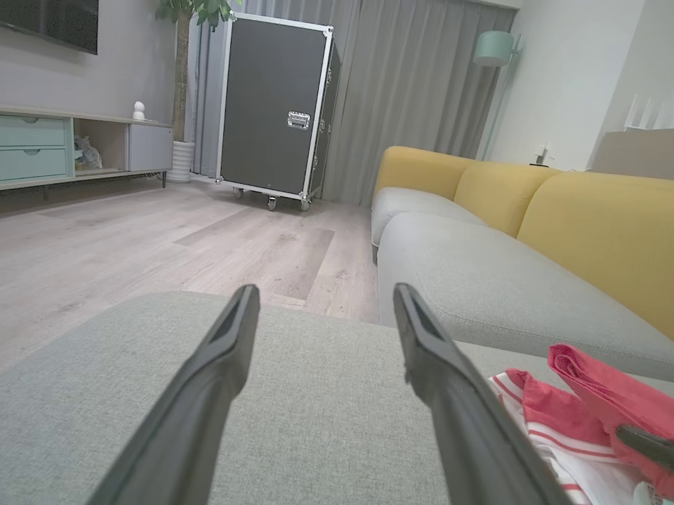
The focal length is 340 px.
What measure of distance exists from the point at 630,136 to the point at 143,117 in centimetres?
302.8

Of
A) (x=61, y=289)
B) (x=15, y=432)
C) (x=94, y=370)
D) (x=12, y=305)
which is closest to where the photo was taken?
(x=15, y=432)

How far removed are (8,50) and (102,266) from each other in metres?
1.406

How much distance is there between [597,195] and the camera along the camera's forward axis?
3.798 feet

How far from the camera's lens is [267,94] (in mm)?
2458

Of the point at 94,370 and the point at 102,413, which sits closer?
the point at 102,413

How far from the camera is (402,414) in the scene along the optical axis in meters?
0.284

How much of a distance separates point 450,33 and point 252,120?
2150 millimetres

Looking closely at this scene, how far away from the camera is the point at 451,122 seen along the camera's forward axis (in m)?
3.502

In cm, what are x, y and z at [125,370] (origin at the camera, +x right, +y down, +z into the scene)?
(-18.4, 10.3, 28.3)

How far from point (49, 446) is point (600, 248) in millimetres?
1320

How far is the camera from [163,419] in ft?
0.190

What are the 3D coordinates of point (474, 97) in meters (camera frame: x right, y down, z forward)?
(1.335, -1.510, 3.432)

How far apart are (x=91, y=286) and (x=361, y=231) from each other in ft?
5.984

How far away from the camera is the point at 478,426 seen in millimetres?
62

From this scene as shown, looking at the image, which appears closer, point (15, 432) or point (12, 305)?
point (15, 432)

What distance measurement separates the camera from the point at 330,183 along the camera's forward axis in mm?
3736

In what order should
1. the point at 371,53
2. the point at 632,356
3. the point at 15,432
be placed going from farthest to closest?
the point at 371,53 > the point at 632,356 > the point at 15,432

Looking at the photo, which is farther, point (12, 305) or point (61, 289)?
point (61, 289)

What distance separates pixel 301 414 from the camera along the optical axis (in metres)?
0.266

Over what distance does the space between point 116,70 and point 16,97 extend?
84.4cm

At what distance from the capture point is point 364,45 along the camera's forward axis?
3.369m

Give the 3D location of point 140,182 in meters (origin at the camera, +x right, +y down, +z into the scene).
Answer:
(-1.635, -0.582, 2.791)
